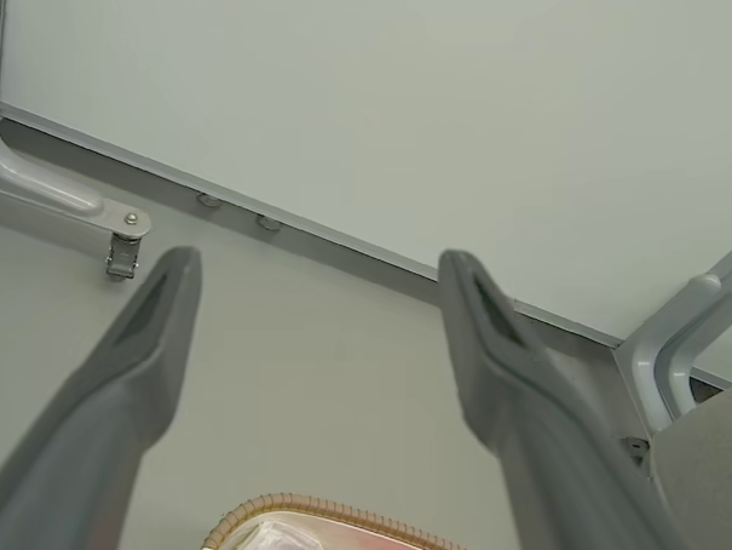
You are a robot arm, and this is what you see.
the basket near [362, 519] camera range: 449 mm.
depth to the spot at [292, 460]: 626 mm.
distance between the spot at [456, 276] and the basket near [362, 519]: 392 mm.
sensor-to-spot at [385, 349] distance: 803 mm.
